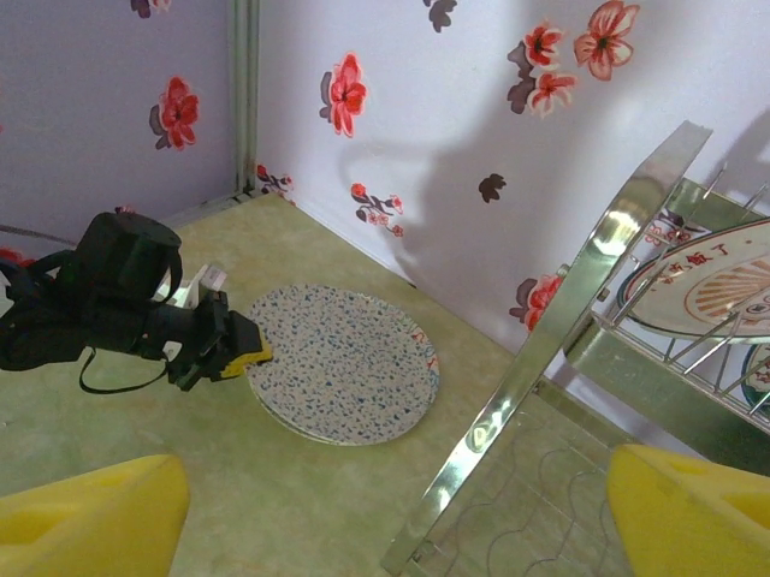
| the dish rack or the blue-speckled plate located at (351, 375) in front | dish rack |
